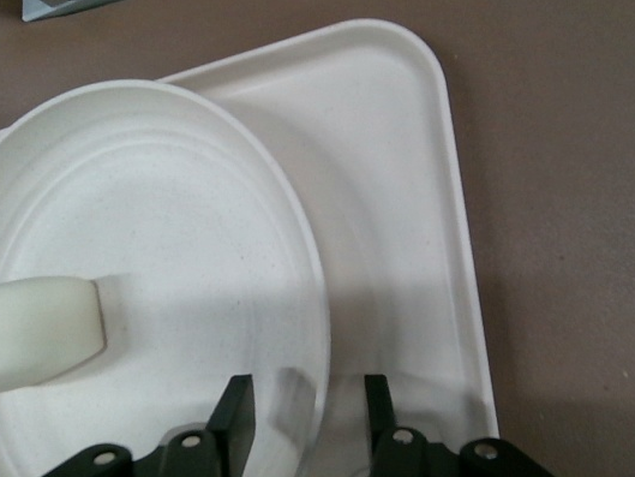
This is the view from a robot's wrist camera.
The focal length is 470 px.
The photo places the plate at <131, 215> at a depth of 20.3 centimetres.
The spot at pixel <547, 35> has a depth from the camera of 15.7 centimetres.
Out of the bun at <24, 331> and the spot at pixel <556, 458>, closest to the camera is the spot at pixel <556, 458>.
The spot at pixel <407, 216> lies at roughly 16.2 centimetres from the camera.
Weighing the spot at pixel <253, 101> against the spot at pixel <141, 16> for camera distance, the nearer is the spot at pixel <253, 101>.
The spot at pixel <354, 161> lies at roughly 17.1 centimetres from the camera.
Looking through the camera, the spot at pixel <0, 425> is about 21.4 centimetres away.
